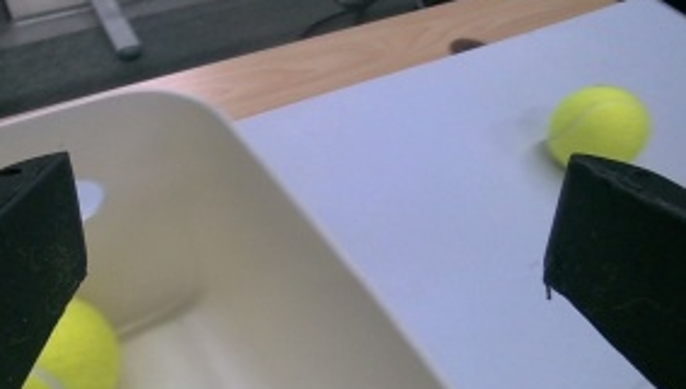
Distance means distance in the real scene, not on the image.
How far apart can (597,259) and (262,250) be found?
14.2 cm

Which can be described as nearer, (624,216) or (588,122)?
(624,216)

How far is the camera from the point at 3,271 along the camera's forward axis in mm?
66

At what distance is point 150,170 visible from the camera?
22.3 cm

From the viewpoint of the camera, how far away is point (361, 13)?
187.5 centimetres

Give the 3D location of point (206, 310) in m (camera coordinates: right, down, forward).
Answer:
(-0.078, 0.066, 0.290)

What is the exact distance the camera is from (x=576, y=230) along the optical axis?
0.091 m

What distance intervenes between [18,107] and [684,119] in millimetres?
1402

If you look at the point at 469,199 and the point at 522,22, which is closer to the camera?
the point at 469,199

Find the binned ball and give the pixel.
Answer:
(68, 373)

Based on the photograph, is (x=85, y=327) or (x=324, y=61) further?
(x=324, y=61)

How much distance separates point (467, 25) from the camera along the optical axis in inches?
23.71

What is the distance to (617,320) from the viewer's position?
3.29 inches

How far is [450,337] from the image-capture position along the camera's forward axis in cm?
31.7

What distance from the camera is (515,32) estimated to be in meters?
0.609

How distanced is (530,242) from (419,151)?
0.106 meters

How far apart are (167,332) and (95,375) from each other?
6.1cm

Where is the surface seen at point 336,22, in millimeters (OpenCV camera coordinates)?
(-26, -575, 1807)
